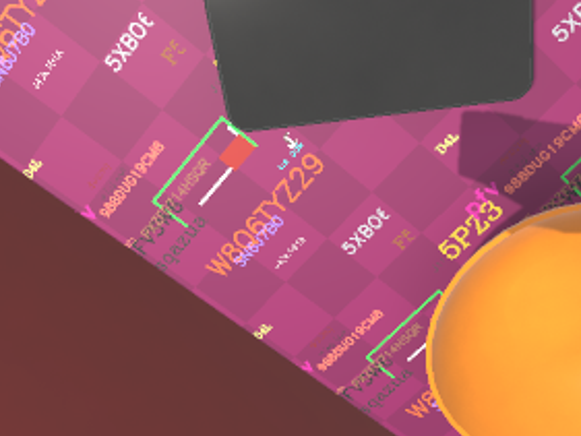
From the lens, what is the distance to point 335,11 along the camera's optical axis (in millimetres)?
368

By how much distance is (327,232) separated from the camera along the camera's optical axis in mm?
427

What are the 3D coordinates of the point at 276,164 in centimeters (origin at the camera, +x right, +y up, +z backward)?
(-0.8, 2.9, -41.2)

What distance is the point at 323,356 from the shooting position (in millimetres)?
462

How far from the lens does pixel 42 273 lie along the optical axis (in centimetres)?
90.7

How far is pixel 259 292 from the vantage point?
44.6 centimetres

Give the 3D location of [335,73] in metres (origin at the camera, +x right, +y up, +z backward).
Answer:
(0.023, 0.073, -0.380)

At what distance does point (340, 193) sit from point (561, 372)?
18.1cm

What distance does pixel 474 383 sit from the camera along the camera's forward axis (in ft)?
1.43

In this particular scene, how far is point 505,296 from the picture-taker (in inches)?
16.96

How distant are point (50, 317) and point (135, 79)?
53.2cm

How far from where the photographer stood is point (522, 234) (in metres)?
0.40
